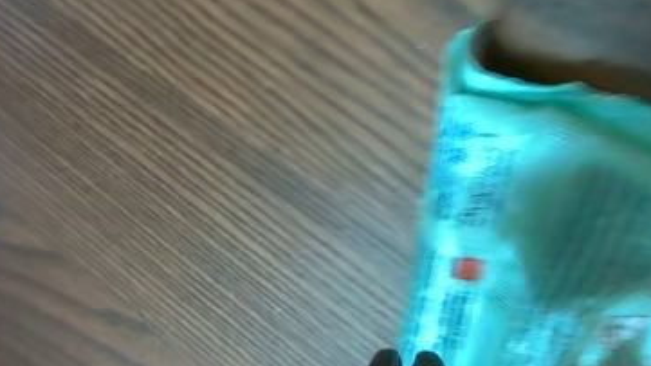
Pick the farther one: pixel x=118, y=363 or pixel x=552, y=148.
Pixel x=118, y=363.
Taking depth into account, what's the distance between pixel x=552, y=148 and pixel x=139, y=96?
13.4 cm.
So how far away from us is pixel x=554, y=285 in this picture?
13.1 cm.
